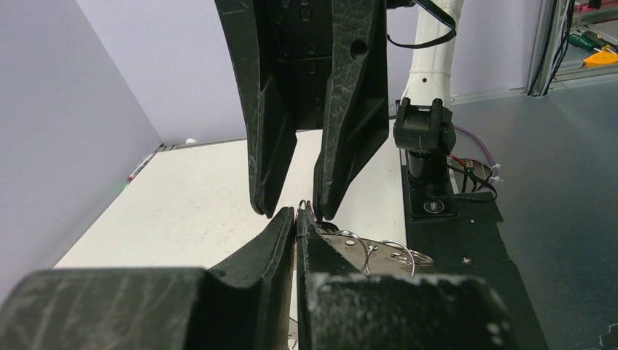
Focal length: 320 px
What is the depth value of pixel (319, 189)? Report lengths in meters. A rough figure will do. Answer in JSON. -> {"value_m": 0.15}
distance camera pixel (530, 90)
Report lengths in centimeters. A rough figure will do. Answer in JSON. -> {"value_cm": 69}
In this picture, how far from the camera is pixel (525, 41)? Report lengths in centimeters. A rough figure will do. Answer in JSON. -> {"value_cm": 66}
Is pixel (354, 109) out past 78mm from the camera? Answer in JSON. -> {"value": true}
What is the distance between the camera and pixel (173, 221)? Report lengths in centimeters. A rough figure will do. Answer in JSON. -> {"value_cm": 67}
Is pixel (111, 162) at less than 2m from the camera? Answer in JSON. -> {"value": true}
